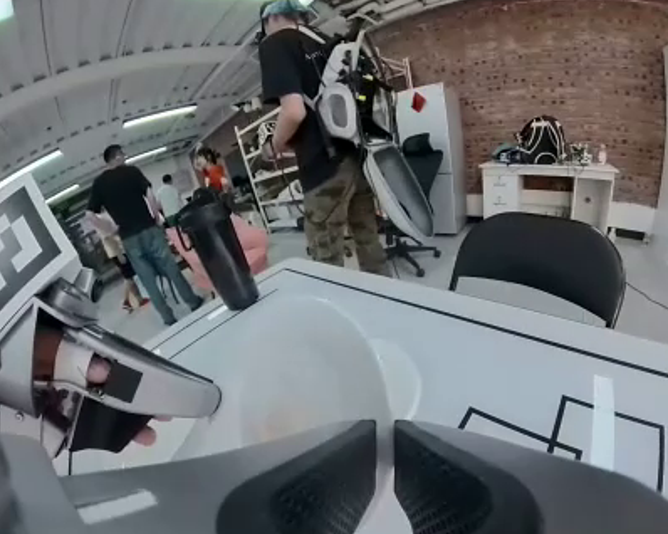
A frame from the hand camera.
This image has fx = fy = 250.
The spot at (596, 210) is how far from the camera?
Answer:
5.3 feet
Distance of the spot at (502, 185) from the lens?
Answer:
6.4 feet
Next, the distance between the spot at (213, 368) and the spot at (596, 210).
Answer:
9.7 feet
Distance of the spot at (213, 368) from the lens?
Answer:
1.1 feet
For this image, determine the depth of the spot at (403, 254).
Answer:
7.0 feet
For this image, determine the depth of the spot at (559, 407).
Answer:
0.4 feet
